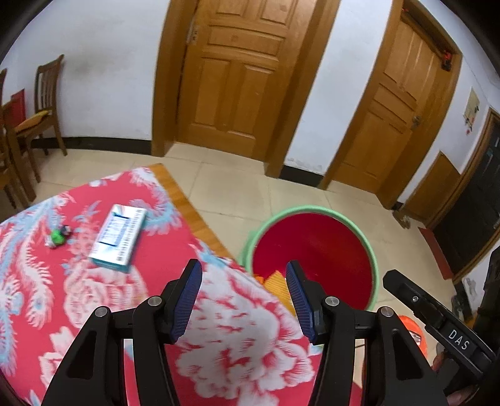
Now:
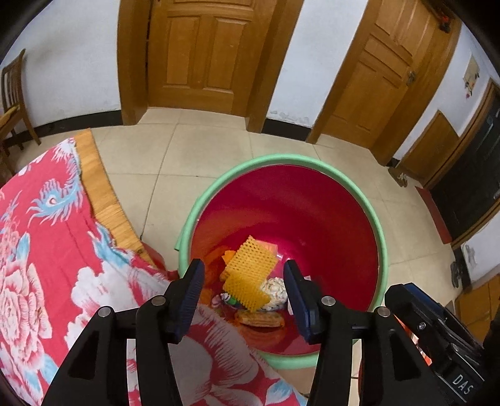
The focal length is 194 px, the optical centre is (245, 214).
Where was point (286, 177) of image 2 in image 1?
[310, 222]
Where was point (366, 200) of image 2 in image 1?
[364, 237]
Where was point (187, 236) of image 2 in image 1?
[249, 256]
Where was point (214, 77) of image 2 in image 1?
[239, 122]
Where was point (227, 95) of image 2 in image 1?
[249, 139]
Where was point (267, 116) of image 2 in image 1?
[285, 162]
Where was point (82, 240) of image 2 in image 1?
[184, 249]
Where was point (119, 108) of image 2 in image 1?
[150, 138]
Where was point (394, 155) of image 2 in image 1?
[399, 199]
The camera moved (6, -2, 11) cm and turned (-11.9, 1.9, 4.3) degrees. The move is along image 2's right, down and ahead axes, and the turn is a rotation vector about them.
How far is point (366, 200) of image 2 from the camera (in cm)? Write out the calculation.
Match in image 1: (364, 237)
Lens distortion: too large to triangulate
Depth ≈ 21.9 cm
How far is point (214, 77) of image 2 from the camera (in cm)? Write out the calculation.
Match in image 1: (239, 122)
Lens distortion: too large to triangulate
Depth ≈ 109.0 cm
